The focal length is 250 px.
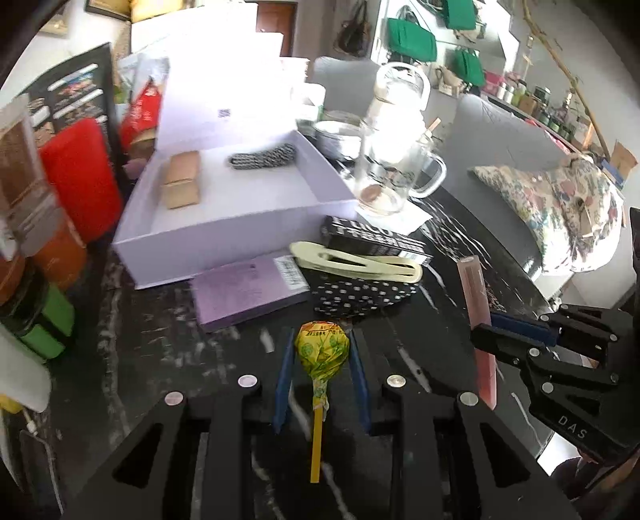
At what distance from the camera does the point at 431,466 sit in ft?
0.136

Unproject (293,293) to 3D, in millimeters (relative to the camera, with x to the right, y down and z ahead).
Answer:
(-20, 18, 191)

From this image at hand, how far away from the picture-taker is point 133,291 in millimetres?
188

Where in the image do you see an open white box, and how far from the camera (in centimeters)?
[241, 223], 18.6 centimeters

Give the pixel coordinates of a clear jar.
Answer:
[401, 93]

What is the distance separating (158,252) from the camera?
0.173 meters

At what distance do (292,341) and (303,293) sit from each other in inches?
3.50

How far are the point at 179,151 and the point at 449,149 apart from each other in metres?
0.599

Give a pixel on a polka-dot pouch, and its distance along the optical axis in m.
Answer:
[361, 298], 0.204 m

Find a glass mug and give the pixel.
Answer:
(395, 167)

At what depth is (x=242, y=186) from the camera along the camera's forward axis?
30.6 cm

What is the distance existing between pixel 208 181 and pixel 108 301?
214 mm

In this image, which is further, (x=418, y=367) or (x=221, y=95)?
(x=221, y=95)

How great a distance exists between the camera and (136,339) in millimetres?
159

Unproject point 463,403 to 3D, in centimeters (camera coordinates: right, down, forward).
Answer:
(4.8, 4.4, 6.3)

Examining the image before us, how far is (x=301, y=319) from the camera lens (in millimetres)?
195

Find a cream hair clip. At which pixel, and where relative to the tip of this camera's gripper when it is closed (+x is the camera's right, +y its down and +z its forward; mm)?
[355,261], offset (33, -42, 82)

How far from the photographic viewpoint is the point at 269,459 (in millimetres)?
122

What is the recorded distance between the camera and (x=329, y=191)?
0.875ft

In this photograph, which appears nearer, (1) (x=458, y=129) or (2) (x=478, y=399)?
(2) (x=478, y=399)

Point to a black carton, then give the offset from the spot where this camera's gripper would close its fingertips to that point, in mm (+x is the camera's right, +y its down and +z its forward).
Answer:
[373,241], offset (48, -61, 80)
